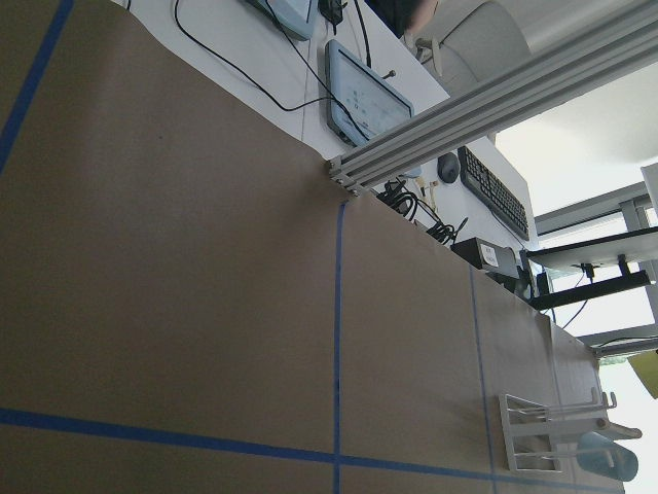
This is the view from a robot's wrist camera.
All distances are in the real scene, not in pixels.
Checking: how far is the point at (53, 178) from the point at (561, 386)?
Straight-line distance, the point at (53, 178) to the point at (561, 386): 1.190 m.
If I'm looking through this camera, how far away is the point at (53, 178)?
Relative to the camera, the point at (53, 178) sits at a depth of 0.398 m.
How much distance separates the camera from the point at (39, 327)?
Measured from the camera, the point at (39, 327) is 0.358 m away.
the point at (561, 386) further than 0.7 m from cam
Yes.
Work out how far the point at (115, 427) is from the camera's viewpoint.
From the lens, the point at (115, 427) is about 0.378 m away.
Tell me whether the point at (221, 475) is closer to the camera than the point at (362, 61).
Yes.
